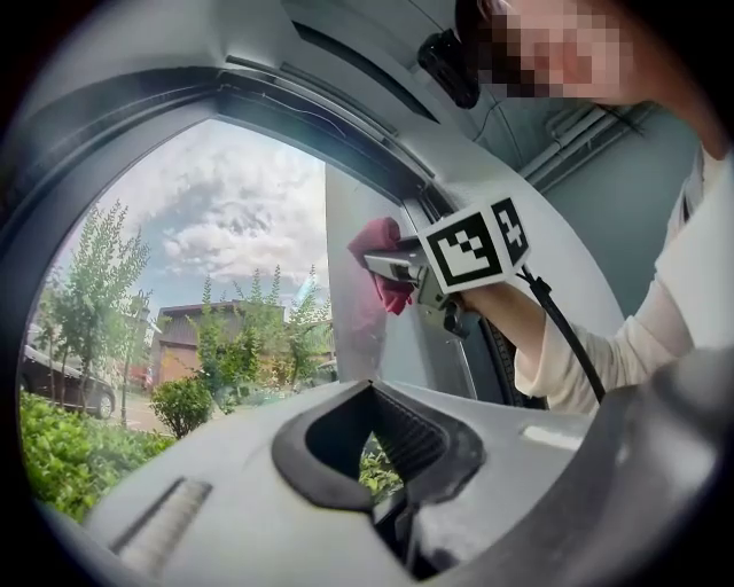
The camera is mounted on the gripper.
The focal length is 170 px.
Now determine: the point at 376,392 or the point at 473,185, which is farther from the camera? -> the point at 473,185
Camera-to-point at 359,147 range (centimeters)? -> 40 cm
distance from camera to the point at 490,220 (centimeters)? -> 11 cm
Estimate depth: the point at 404,185. In centimeters, please. -> 53 cm
